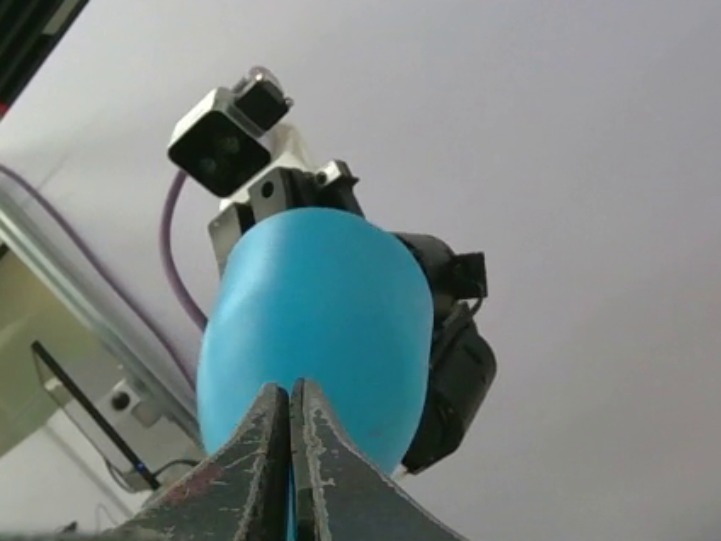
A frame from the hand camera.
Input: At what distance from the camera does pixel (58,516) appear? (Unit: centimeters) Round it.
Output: 363
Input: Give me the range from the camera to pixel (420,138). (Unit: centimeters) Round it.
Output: 77
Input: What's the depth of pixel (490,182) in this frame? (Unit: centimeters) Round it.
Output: 77
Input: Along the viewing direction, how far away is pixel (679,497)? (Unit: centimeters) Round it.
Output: 81
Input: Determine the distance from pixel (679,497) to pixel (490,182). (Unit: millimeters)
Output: 402
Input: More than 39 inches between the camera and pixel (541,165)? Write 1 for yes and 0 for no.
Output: 0
